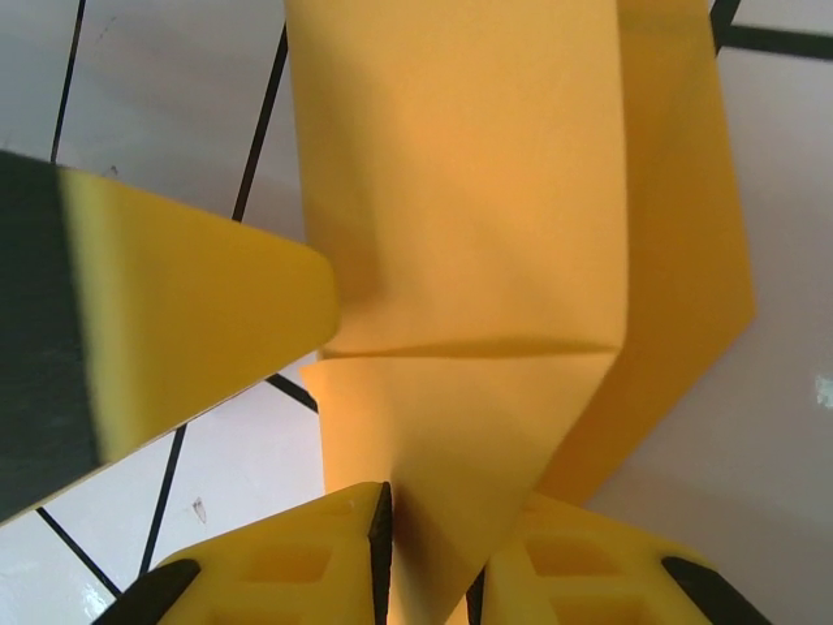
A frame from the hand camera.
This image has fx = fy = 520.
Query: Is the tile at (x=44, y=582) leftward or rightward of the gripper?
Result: left
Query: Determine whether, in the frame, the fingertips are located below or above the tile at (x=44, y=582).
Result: above
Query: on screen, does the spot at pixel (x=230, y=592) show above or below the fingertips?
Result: below
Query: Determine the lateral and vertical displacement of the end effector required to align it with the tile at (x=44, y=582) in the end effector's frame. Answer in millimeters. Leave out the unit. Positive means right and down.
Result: [-146, 108]
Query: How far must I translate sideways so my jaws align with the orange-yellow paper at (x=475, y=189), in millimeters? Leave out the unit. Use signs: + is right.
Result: 8
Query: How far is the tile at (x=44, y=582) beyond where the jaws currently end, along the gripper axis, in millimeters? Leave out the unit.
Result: 63
